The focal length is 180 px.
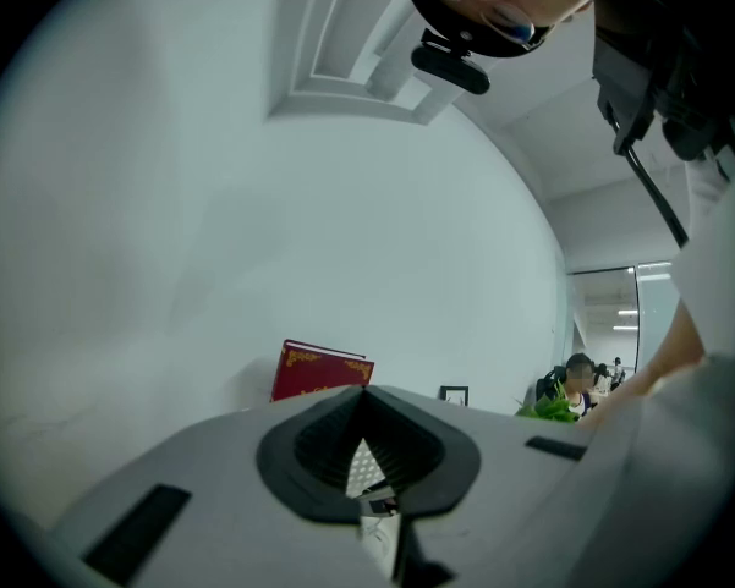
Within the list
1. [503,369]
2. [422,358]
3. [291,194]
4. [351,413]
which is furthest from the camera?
[503,369]

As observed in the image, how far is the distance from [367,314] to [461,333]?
0.376 m

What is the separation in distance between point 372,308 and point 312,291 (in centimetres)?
15.8

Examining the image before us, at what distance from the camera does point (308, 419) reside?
6.5 cm

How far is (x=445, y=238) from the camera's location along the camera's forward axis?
606 millimetres

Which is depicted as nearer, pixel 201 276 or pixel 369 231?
pixel 201 276

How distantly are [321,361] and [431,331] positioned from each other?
1.222ft

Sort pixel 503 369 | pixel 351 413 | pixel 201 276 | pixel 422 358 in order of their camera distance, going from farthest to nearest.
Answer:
pixel 503 369 > pixel 422 358 > pixel 201 276 > pixel 351 413

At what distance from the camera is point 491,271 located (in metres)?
0.708

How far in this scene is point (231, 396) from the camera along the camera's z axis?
304mm

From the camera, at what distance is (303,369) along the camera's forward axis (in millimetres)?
292

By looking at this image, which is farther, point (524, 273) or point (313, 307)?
point (524, 273)

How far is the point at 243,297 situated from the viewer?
338 millimetres

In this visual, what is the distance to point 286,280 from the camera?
0.381m

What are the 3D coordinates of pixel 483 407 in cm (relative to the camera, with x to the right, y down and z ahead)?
(50.9, 49.1, 65.6)

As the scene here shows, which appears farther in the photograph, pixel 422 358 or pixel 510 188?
pixel 510 188

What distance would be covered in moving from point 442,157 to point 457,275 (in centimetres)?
51.1

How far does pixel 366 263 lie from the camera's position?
47.0cm

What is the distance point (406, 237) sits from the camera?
1.753 ft

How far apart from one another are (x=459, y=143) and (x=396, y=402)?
1.115 metres

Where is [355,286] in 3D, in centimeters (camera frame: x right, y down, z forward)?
(-3.0, -1.8, 45.3)

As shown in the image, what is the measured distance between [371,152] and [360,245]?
0.328 metres

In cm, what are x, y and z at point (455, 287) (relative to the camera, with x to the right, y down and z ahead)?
(30.5, -2.2, 60.9)
